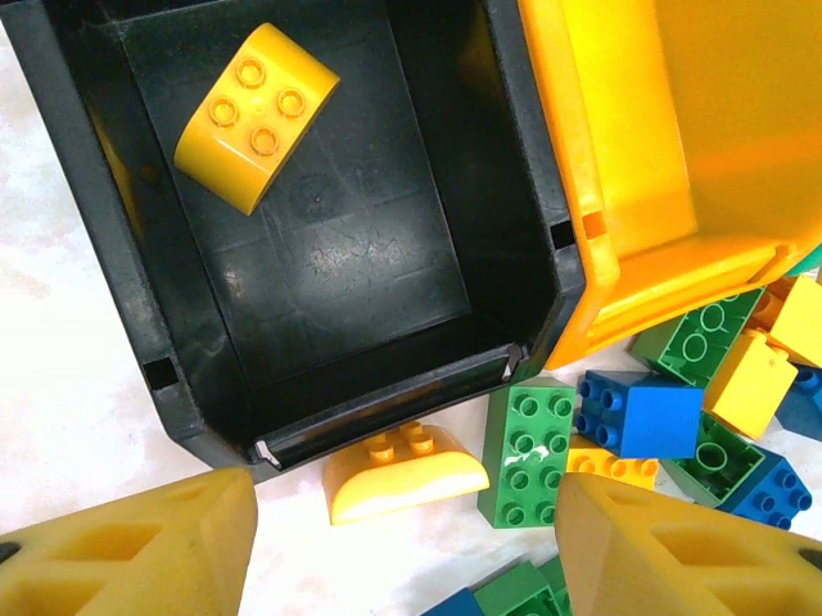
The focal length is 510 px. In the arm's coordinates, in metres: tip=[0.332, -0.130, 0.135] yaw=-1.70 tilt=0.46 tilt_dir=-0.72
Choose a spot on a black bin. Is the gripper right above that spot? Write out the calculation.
Black bin: pixel (123, 267)
Where the gripper would land: (343, 395)
Offset right in the picture ~ -0.057 m
Offset up in the picture ~ 0.043 m
Picture right, in the arm's axes = (cos(yaw), sin(yaw)) = (cos(-1.70), sin(-1.70)) = (-0.129, -0.992)
Picture up, in the arm's axes = (-sin(yaw), cos(yaw)) = (0.992, -0.129)
Move = offset right * picture right + offset up * picture up = -0.057 * (-0.129, -0.992) + 0.043 * (0.992, -0.129) = (0.050, 0.051) m
Goal = tip + move = (0.332, -0.130) + (0.050, 0.051) = (0.382, -0.079) m
Length of the move = sqrt(0.050**2 + 0.051**2) = 0.071 m
Lined up (within 0.02 m)? 0.071 >= 0.02, so no
